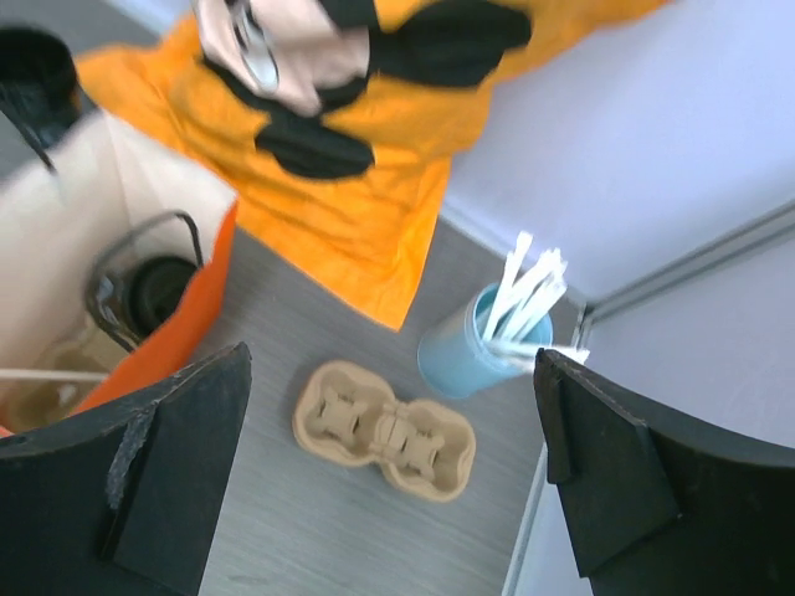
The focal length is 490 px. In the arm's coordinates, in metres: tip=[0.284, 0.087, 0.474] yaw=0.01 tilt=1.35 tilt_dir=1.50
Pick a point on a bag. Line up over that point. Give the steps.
Bag: at (95, 235)
Spot straight below the gripper: (248, 485)
Offset right in the image ~ -0.175 m
Offset up in the image ~ 0.190 m
Image right, in the arm's axes = (cos(yaw), sin(yaw)) = (cos(0.01), sin(0.01)) = (1.000, 0.010)
Image up, in the arm's axes = (-sin(yaw), cos(yaw)) = (-0.010, 1.000)
Move = offset right * image right + offset up * image up = -0.175 * (1.000, 0.010) + 0.190 * (-0.010, 1.000) = (-0.177, 0.188) m
Target = tip + move = (0.284, 0.087) + (-0.177, 0.188) = (0.107, 0.275) m
Distance to move = sqrt((-0.177)**2 + 0.188**2) = 0.258 m
Lined up already (within 0.02 m)? 0.258 >= 0.02, so no
